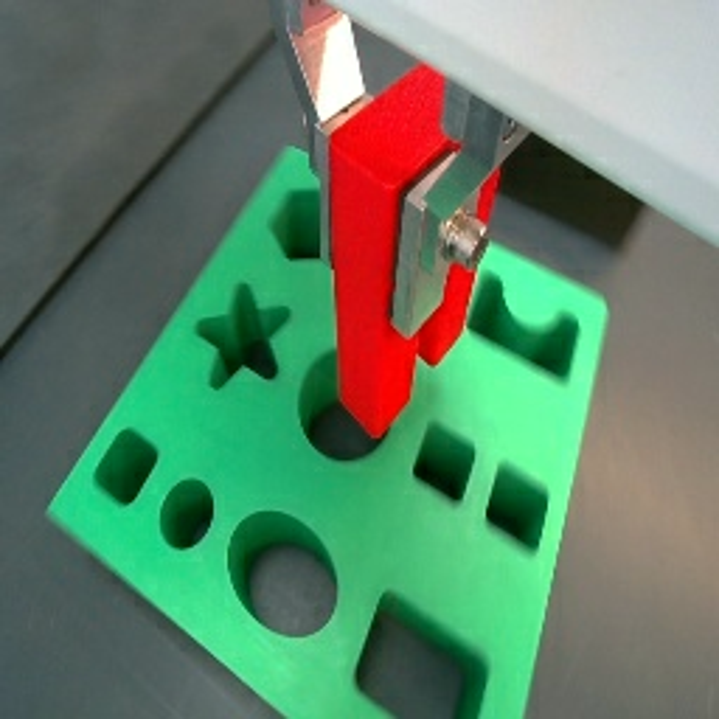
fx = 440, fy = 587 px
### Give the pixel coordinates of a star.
x=245, y=338

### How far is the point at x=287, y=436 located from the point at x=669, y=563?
Straight line: 0.229m.

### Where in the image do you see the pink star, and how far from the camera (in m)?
I can't see the pink star here.

